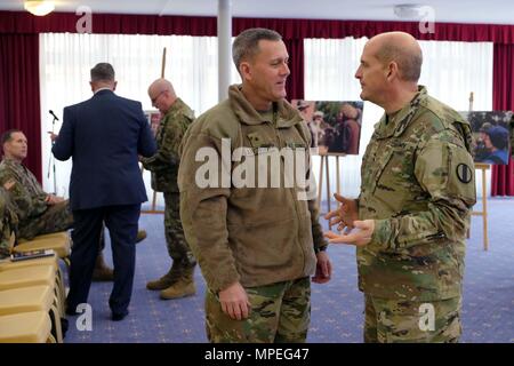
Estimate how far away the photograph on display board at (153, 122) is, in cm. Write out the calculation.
Endpoints: (144, 110), (155, 135)
Actual size ≈ 33.6 cm
Apparent size = sqrt((155 - 144)^2 + (135 - 110)^2) = 27 px
Focal length ≈ 620 px
Depth = focal length * actual size / apparent size = 620 * 33.6 / 27 = 771.6 cm
